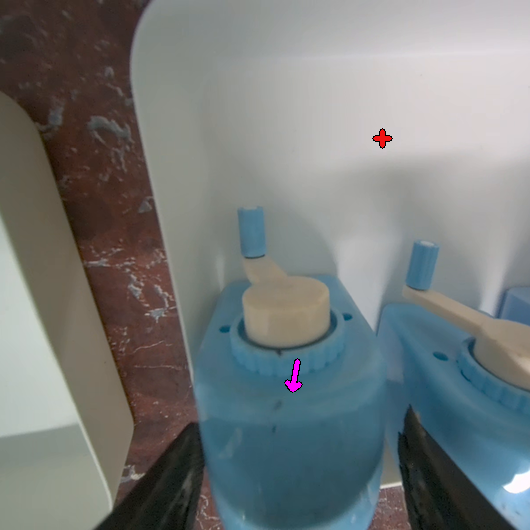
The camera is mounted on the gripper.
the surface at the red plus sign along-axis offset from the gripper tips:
7.9 cm
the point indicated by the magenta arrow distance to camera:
7.3 cm
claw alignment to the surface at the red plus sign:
Right: 3.6 cm, then up: 7.5 cm
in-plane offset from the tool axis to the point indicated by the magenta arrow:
Left: 0.2 cm, then up: 2.9 cm
